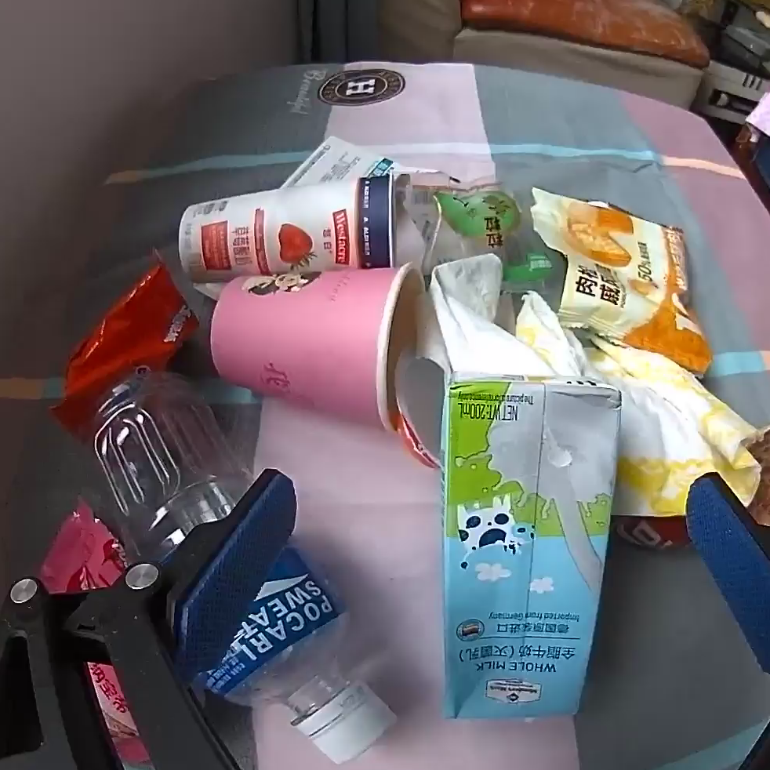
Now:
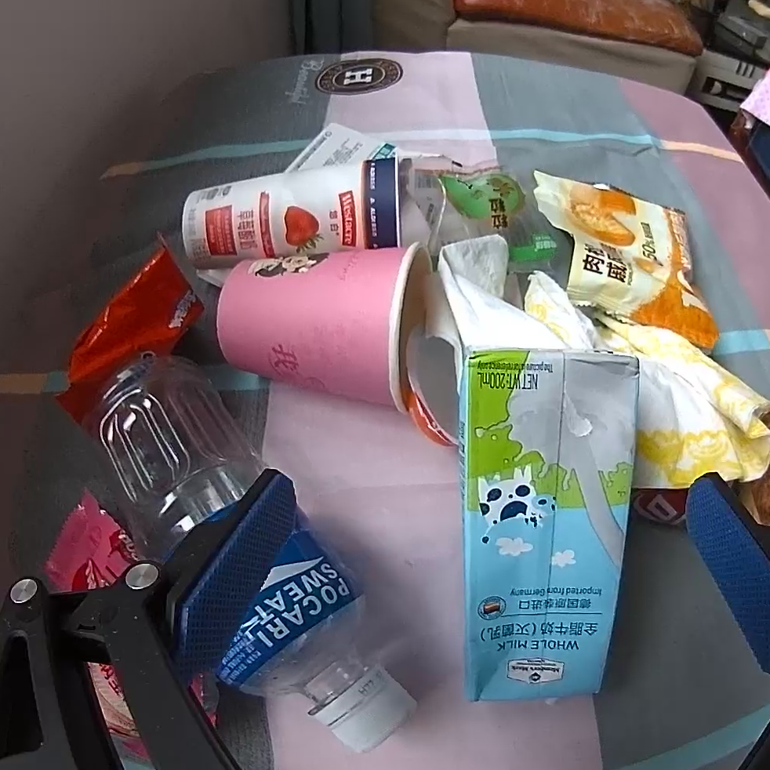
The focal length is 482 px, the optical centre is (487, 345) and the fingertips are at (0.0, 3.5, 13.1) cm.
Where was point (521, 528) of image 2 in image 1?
[500, 555]
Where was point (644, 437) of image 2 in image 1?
[629, 465]
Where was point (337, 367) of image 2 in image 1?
[327, 386]
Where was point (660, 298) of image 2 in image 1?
[653, 321]
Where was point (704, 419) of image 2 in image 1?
[691, 447]
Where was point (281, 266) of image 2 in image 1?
[274, 284]
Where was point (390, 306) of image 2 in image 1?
[379, 328]
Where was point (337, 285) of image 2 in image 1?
[328, 305]
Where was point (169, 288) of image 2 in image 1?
[164, 303]
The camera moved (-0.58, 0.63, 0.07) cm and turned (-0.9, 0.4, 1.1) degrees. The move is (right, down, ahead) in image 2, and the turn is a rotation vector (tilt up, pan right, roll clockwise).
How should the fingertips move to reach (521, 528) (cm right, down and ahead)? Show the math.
In image 1: (500, 555)
Lens distortion: small
Corrected for the turn = (500, 555) rotated by (0.9, -0.4, -1.1) degrees = (500, 546)
Parallax in x = 500 − 521 = -21 px
Pixels from centre = 500 − 487 = 13 px
Depth = (focal length × move right − pixels from centre × move ahead) / parallax = (482 × (-0.58) − 13 × 0.07) / (-21) = (-279.56 − 0.91) / (-21) = -280.47 / (-21) = 13.4 cm
Right of the camera ≈ 1.0 cm
Down from the camera ≈ 5.4 cm
Offset = (right, down, depth) − fingertips = (1.0, 5.4, 13.4) − (0.0, 3.5, 13.1) = (1.0, 1.9, 0.3) cm
Between the fingers? no
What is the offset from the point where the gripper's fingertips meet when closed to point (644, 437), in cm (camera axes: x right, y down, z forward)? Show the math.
In image 1: (629, 465)
Lens distortion: small
Corrected for the turn = (629, 465) rotated by (0.9, -0.4, -1.1) degrees = (627, 454)
Parallax in x = 627 − 644 = -17 px
Pixels from centre = 627 − 487 = 140 px
Depth = (focal length × move right − pixels from centre × move ahead) / parallax = (482 × (-0.58) − 140 × 0.07) / (-17) = (-279.56 − 9.8) / (-17) = -289.36 / (-17) = 17.0 cm
Right of the camera ≈ 5.9 cm
Down from the camera ≈ 3.5 cm
Offset = (right, down, depth) − fingertips = (5.9, 3.5, 17.0) − (0.0, 3.5, 13.1) = (5.9, 0.0, 3.9) cm
Between the fingers? no
